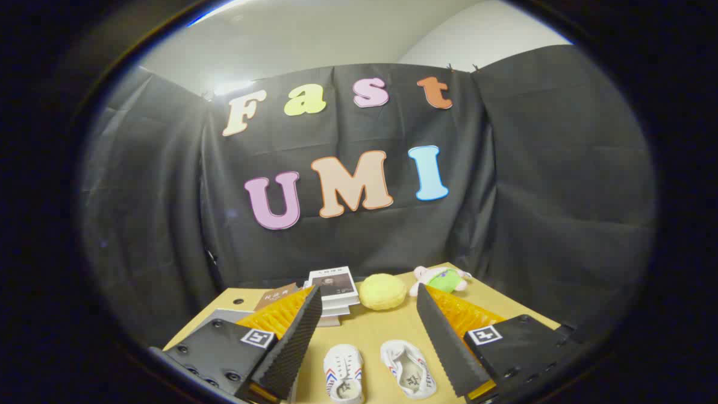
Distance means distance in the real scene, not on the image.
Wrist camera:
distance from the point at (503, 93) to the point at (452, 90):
387 millimetres
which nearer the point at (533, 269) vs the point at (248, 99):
The point at (533, 269)
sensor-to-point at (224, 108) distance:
1036 millimetres
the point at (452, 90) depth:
1088 millimetres
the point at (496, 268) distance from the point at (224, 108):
2309 millimetres
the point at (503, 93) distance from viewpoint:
848 millimetres
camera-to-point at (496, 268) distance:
1022 millimetres
